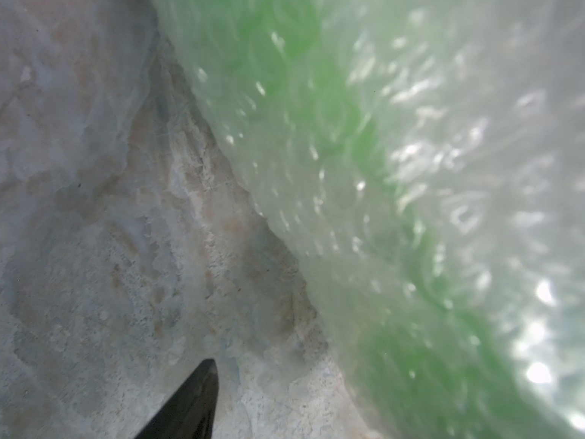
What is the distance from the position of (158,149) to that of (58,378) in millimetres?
141

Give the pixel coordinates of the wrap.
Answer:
[457,190]

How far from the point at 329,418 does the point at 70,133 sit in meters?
0.194

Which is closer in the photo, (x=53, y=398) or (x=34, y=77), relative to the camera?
(x=34, y=77)

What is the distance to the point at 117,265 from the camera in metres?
0.141

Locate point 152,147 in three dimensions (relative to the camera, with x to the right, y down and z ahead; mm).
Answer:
(-70, -34, 131)

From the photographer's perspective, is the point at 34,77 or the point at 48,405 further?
the point at 48,405

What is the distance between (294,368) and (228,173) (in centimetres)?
9.9

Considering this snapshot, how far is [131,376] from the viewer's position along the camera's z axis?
147mm

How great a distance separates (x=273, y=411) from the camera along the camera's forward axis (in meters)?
0.137

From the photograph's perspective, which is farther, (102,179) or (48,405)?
(48,405)

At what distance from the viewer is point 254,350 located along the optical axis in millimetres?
134

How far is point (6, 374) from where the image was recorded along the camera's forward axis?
0.160m

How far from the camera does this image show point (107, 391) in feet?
0.495

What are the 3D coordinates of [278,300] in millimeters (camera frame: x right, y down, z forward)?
(-7, 39, 129)

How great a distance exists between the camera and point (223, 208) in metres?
0.128

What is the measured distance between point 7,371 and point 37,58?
16.8 cm

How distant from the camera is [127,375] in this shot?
147 millimetres
